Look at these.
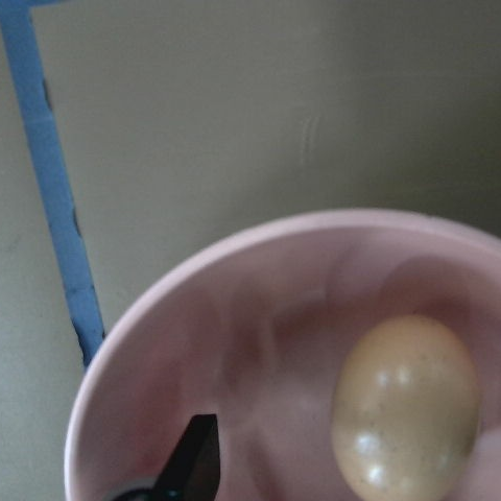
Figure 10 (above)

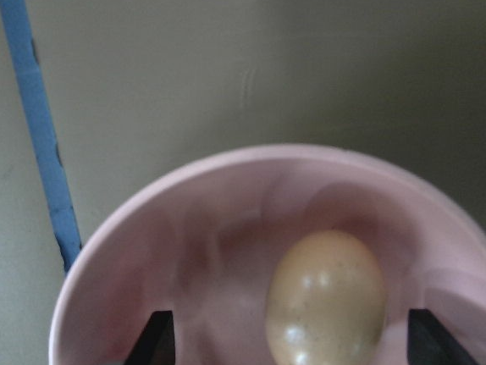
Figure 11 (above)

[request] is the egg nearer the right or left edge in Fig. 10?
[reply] Right.
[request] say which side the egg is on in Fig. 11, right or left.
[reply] Right.
